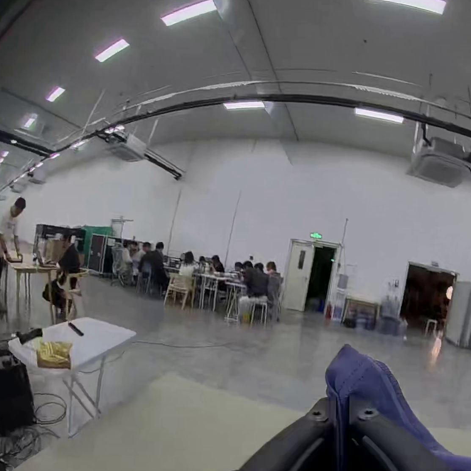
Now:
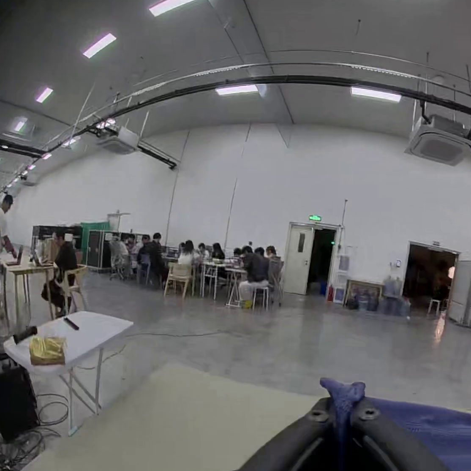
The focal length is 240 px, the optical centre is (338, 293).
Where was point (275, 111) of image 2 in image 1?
[280, 128]
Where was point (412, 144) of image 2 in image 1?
[412, 165]
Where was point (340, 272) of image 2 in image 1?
[339, 290]
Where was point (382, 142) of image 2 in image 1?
[384, 163]
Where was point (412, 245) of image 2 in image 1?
[411, 265]
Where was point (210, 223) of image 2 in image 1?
[212, 235]
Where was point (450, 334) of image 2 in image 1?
[447, 355]
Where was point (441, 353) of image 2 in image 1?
[436, 373]
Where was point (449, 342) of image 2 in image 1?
[445, 362]
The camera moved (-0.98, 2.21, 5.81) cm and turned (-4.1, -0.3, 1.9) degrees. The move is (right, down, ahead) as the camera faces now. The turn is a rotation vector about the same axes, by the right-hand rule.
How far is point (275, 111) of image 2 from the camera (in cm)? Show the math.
In image 1: (280, 128)
Lens distortion: too large to triangulate
Depth by eye ~ 481.8 cm
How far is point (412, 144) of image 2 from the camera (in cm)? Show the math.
In image 1: (412, 165)
Lens distortion: too large to triangulate
Depth by eye ~ 339.4 cm
